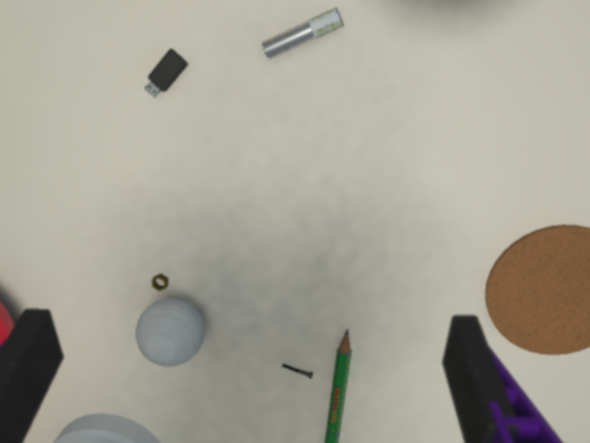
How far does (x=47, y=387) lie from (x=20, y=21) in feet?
0.87

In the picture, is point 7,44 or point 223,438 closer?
point 7,44

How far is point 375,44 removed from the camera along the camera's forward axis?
0.31 metres

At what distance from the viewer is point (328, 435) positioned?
0.39m

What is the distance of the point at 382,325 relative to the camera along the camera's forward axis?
1.189 feet

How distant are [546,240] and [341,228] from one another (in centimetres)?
12.0

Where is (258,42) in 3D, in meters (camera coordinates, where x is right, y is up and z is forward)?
(-0.020, 0.099, 0.312)

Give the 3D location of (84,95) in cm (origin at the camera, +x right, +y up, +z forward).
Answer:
(-12.4, 7.4, 33.2)

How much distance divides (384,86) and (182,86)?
11.5 cm

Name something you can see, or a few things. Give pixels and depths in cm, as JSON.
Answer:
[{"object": "pencil", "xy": [336, 403], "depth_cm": 37.5}, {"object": "plug", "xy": [166, 73], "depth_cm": 31.4}, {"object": "battery", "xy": [302, 33], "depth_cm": 29.8}, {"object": "coaster", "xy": [560, 289], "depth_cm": 33.7}, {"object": "nut", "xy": [158, 285], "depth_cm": 36.7}, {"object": "bolt", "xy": [298, 370], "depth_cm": 37.7}]

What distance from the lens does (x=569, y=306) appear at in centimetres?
34.1

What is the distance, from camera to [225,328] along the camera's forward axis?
0.38 metres

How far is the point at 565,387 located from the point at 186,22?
326mm

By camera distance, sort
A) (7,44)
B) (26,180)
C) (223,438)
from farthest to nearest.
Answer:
(223,438)
(26,180)
(7,44)

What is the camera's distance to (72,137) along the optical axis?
0.34 metres

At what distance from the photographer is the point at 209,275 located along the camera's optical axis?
0.36 m

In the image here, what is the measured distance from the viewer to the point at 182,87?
32.5 centimetres
